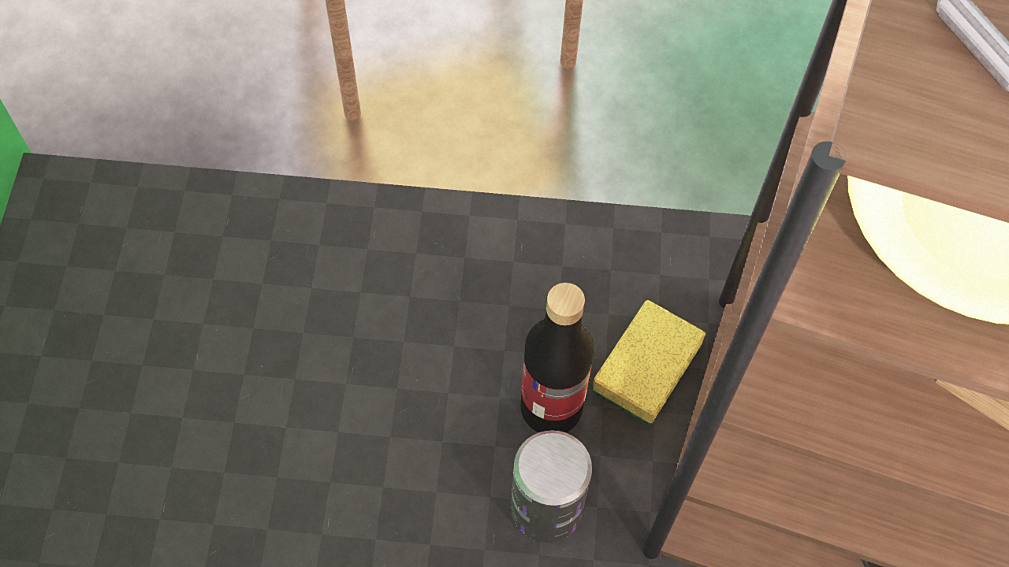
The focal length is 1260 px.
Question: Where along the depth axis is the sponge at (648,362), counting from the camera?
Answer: Along the camera's viewing axis, the sponge at (648,362) is 120.0 cm out.

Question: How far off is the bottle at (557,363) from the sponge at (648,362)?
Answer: The distance from the sponge at (648,362) to the bottle at (557,363) is 16.7 cm.

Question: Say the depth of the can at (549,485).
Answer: The range from the camera to the can at (549,485) is 104.8 cm.

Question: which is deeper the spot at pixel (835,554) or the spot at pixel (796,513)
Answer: Of the spot at pixel (835,554) and the spot at pixel (796,513), the one sitting further away is the spot at pixel (835,554).

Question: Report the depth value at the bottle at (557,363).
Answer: The range from the camera to the bottle at (557,363) is 106.1 cm.

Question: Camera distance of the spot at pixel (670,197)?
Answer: The z-distance from the camera to the spot at pixel (670,197) is 203.8 cm.

